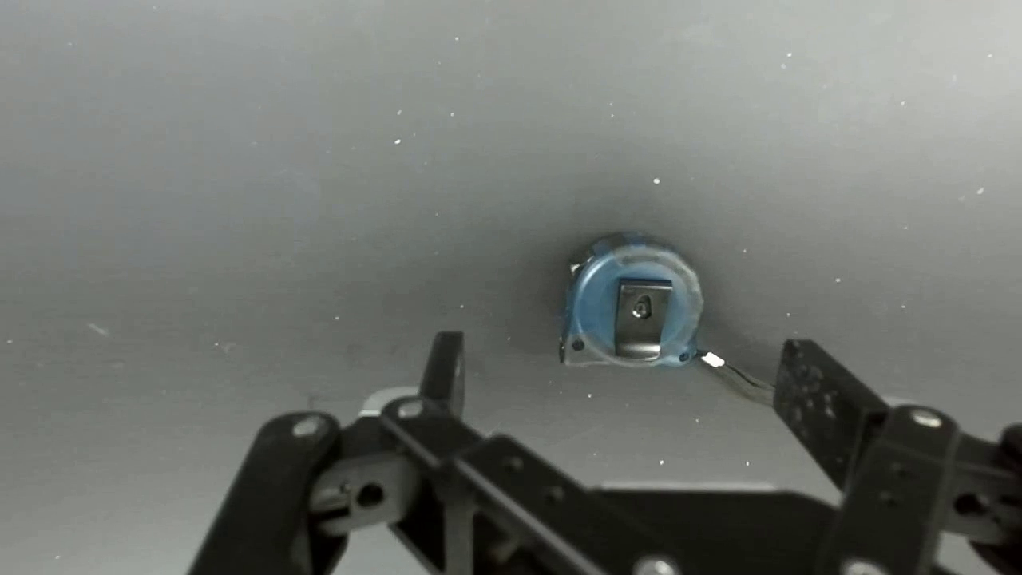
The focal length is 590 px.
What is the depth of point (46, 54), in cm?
26.6
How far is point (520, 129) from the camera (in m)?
0.266
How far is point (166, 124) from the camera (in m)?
0.274
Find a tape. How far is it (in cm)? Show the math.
Pixel: (598, 302)
Edges: (566, 297), (701, 302)
Span in the image = sqrt((701 - 566)^2 + (302 - 297)^2) = 135 px
Real span ≈ 5.9 cm
Depth = focal length * real span / span in the image = 590 * 5.9 / 135 = 25.8 cm
